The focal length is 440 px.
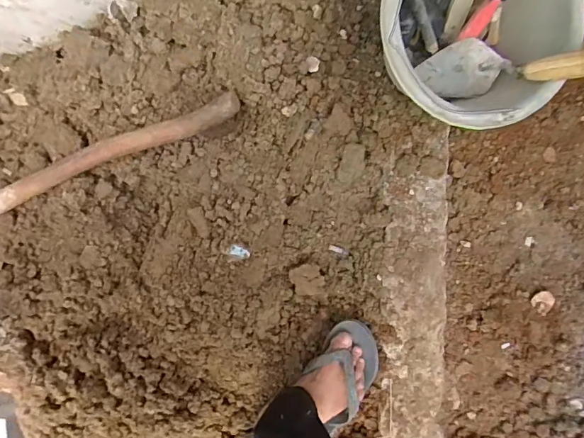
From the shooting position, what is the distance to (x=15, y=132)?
3.008ft

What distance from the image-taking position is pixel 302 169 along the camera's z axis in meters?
0.668

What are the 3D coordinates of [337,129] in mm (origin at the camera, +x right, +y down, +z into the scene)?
(68, -134, 652)

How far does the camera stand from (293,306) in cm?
75.9

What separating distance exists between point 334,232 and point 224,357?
0.934ft

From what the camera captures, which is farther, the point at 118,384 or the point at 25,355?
the point at 25,355

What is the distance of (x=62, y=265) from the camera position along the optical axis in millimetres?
881

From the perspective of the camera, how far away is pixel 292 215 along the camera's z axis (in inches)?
27.05

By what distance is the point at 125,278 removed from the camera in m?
0.845

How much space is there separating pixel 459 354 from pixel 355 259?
0.780 ft

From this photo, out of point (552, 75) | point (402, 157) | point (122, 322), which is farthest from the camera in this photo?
point (122, 322)

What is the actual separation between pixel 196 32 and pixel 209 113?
5.18 inches

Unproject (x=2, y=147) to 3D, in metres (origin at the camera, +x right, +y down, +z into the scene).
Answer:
(-0.604, -0.149, 0.922)

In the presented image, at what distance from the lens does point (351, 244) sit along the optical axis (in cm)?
72.2

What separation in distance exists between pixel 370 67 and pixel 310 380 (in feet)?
1.652

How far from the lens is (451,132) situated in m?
0.695

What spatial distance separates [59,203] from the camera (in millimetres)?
806

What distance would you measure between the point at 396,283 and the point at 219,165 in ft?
1.115

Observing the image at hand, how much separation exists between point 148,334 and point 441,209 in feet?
1.747

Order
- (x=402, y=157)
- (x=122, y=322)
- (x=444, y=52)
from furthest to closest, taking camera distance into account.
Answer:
1. (x=122, y=322)
2. (x=402, y=157)
3. (x=444, y=52)

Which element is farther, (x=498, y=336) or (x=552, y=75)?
(x=498, y=336)

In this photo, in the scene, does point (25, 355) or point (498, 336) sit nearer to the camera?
point (498, 336)

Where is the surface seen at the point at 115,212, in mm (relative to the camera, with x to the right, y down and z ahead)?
(-333, -11, 830)
